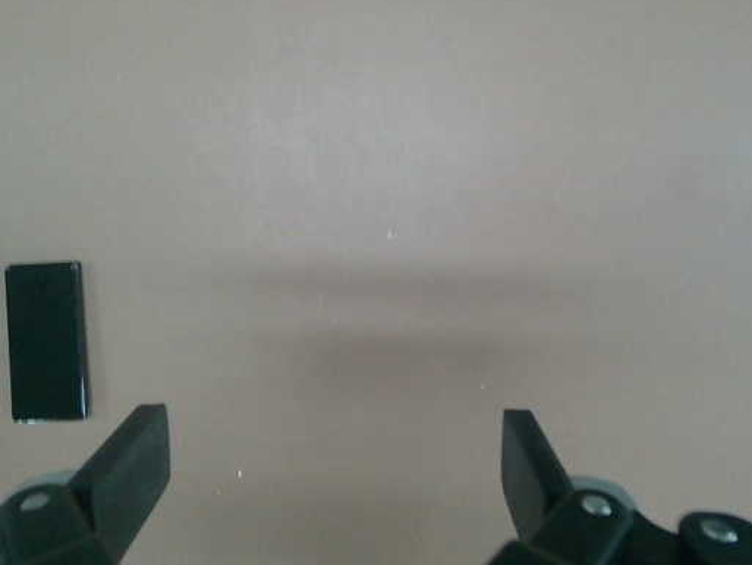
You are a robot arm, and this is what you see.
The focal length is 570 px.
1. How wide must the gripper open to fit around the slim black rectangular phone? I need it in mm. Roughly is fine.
Roughly 75 mm
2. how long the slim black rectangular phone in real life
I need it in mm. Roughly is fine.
Roughly 156 mm
